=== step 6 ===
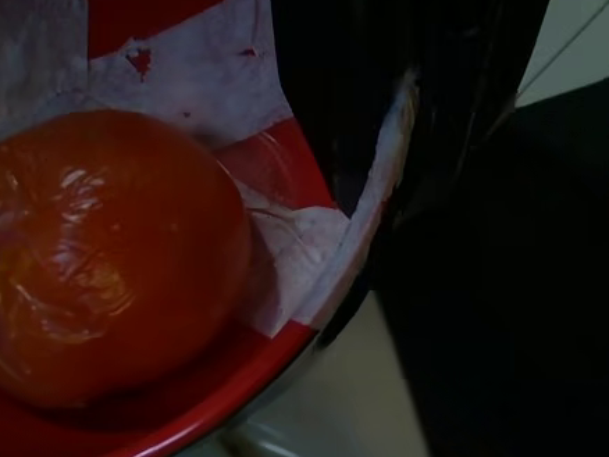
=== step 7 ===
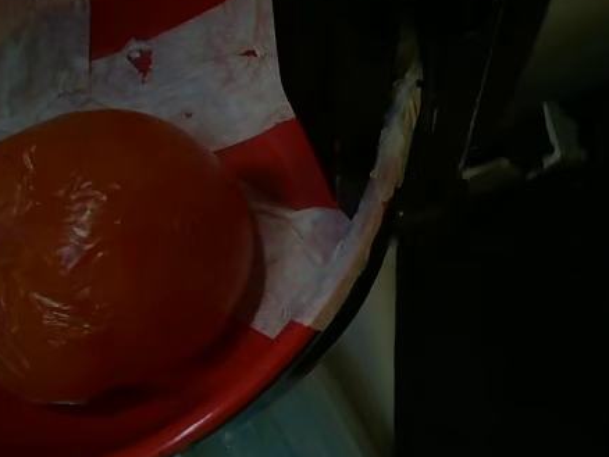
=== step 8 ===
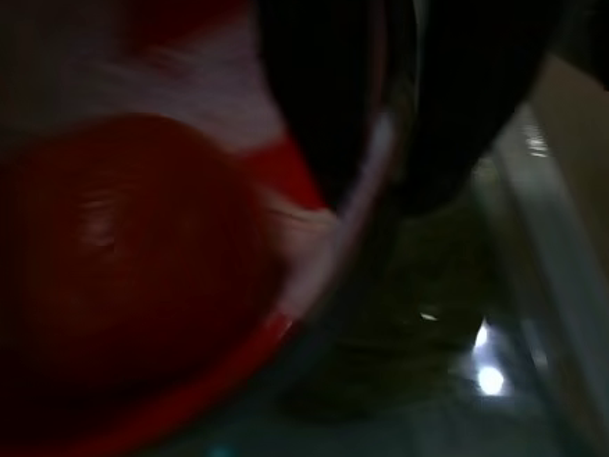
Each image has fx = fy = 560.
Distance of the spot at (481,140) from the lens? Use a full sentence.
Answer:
In camera coordinates, the spot at (481,140) has a depth of 7.3 cm.
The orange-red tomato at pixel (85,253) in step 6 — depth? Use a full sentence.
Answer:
The distance from the camera to the orange-red tomato at pixel (85,253) in step 6 is 9.9 cm.
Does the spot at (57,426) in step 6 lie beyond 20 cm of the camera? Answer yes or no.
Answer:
no
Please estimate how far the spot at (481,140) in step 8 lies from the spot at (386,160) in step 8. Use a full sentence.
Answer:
Measured in 3D, the distance from the spot at (481,140) in step 8 to the spot at (386,160) in step 8 is 1.3 cm.
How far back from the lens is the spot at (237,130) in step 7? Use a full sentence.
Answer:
From the lens, the spot at (237,130) in step 7 is about 13.9 cm away.
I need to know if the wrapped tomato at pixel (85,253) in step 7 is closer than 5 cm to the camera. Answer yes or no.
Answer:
no
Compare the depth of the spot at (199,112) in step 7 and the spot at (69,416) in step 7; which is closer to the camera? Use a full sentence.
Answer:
The spot at (199,112) in step 7 and the spot at (69,416) in step 7 differ in depth, and the closer of them is the spot at (69,416) in step 7.
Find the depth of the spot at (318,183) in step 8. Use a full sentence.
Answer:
From the lens, the spot at (318,183) in step 8 is about 8.1 cm away.
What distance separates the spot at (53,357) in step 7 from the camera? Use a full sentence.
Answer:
From the lens, the spot at (53,357) in step 7 is about 9.3 cm away.
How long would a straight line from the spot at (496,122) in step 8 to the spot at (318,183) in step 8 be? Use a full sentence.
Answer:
Between the spot at (496,122) in step 8 and the spot at (318,183) in step 8, the distance is 2.5 cm.
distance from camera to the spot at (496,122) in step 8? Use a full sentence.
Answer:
The depth of the spot at (496,122) in step 8 is 7.1 cm.
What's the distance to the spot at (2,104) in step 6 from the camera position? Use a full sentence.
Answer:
The camera's distance to the spot at (2,104) in step 6 comes out to 15.4 cm.
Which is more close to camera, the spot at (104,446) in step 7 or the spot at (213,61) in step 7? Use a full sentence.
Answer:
Weighing the spot at (104,446) in step 7 against the spot at (213,61) in step 7 for camera distance, the nearer is the spot at (104,446) in step 7.
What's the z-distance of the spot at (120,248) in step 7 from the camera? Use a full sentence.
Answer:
From the look of it, the spot at (120,248) in step 7 is 9.3 cm from the camera.
